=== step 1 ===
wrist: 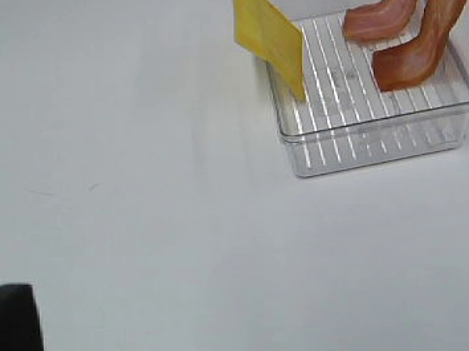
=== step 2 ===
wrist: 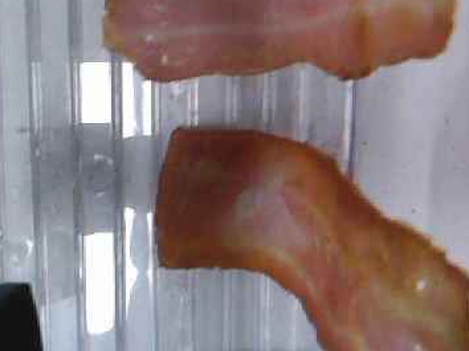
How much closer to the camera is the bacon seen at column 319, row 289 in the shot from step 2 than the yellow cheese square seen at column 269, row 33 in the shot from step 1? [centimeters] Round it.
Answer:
32cm.
